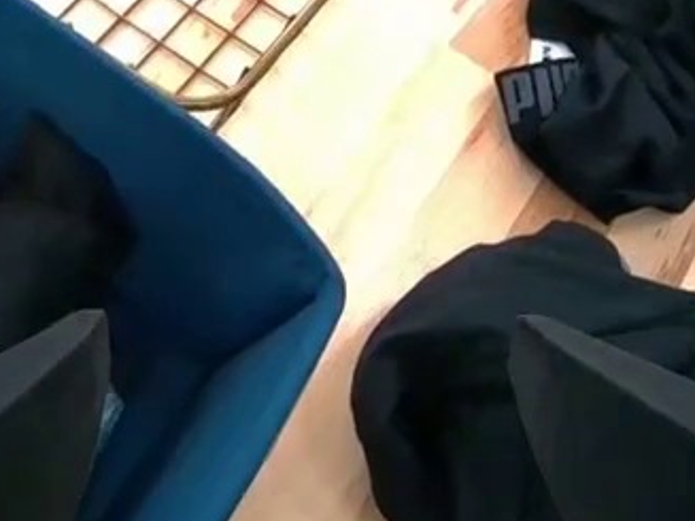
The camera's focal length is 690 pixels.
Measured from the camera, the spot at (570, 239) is 31.5 cm away.
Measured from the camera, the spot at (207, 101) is 34.6 cm away.
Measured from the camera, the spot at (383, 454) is 25.9 cm away.
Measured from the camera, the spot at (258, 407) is 18.6 cm away.
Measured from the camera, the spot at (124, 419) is 28.6 cm away.
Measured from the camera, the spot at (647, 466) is 8.2 cm away.
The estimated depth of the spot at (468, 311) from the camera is 26.4 cm.
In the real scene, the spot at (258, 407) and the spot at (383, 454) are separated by 8.7 cm, point to point.
